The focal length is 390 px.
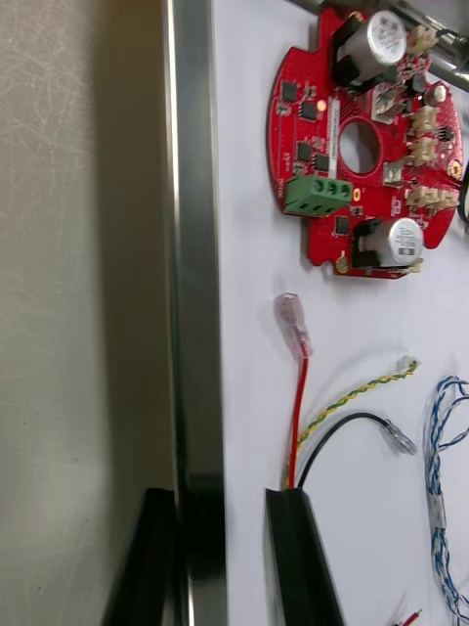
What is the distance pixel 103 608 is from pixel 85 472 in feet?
0.149

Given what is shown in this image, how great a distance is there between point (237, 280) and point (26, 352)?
0.068m

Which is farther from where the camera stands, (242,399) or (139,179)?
(242,399)

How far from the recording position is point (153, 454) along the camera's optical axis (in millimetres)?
125

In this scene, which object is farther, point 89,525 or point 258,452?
point 258,452

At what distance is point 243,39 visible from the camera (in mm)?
128

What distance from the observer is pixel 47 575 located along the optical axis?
111 mm

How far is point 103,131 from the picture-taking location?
11.0 centimetres

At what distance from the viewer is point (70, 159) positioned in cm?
10.6

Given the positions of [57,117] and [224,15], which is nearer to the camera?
[57,117]

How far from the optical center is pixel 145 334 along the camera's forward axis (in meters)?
0.121

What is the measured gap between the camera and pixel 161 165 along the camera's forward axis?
4.63 inches

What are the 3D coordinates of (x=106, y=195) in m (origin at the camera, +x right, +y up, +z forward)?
(-0.035, 0.034, 0.112)

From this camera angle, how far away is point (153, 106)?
0.384ft

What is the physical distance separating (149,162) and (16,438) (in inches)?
3.47

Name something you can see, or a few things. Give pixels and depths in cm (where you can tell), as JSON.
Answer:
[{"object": "black cable", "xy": [343, 424]}, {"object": "table", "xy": [78, 294], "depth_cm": 11.0}, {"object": "circuit board", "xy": [357, 147]}, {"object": "metal tray", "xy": [195, 245]}]

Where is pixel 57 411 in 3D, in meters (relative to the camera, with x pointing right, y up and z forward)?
(-0.048, -0.028, 0.109)

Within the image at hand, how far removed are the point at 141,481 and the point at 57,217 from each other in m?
0.084
